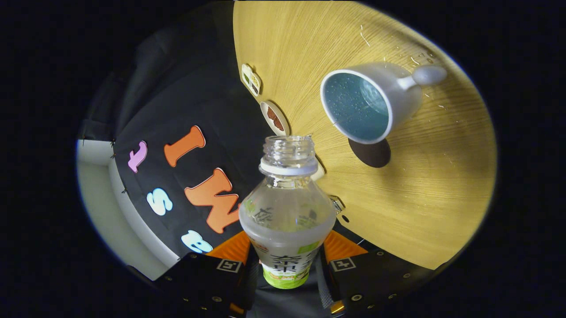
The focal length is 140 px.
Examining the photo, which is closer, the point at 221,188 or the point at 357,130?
the point at 357,130

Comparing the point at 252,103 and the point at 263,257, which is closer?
the point at 263,257

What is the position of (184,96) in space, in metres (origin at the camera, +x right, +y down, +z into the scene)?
(-0.689, -0.527, 0.682)

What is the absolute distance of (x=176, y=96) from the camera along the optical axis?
2.197 feet

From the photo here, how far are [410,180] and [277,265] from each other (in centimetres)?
24.2

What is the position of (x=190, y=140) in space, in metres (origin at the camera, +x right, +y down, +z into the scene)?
(-0.567, -0.166, 0.702)

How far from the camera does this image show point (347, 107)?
13.7 cm

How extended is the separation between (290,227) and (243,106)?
81.5cm

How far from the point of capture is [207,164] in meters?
0.713

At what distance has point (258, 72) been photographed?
390 mm

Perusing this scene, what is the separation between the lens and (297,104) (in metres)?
0.356

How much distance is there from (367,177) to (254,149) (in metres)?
0.583

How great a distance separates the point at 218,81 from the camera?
2.305 ft

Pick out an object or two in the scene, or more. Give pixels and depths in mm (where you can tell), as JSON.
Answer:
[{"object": "black cloth wall", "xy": [177, 110], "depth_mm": 683}, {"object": "wooden table", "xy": [433, 185]}, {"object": "clear plastic bottle", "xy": [287, 212]}, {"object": "white cup", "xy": [376, 99], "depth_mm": 134}]

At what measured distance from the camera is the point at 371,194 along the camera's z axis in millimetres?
314

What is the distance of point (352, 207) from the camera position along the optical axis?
1.544ft

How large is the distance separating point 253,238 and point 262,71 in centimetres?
49.5

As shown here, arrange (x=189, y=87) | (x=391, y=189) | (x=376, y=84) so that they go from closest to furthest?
(x=376, y=84) < (x=391, y=189) < (x=189, y=87)
